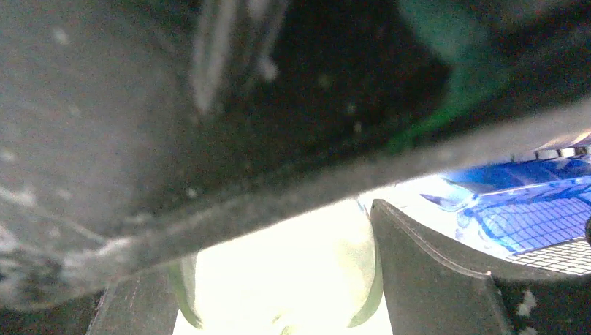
Is it the surface at <513, 186> or the surface at <53, 318> that's farther from the camera?
The surface at <513, 186>, by depth.

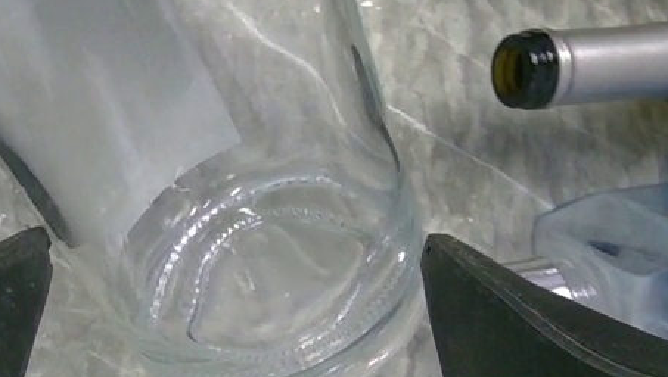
Is it the surface at <428, 67> or the surface at <612, 31> that's farther from the camera?
The surface at <428, 67>, by depth.

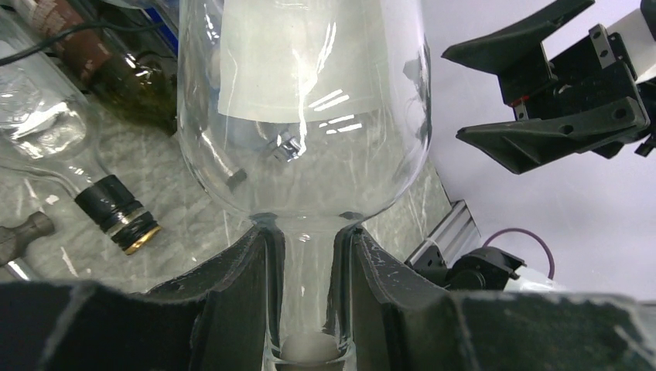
Is it the surface at <216, 74> or the surface at <155, 112> that's farther from the camera?
The surface at <155, 112>, by depth.

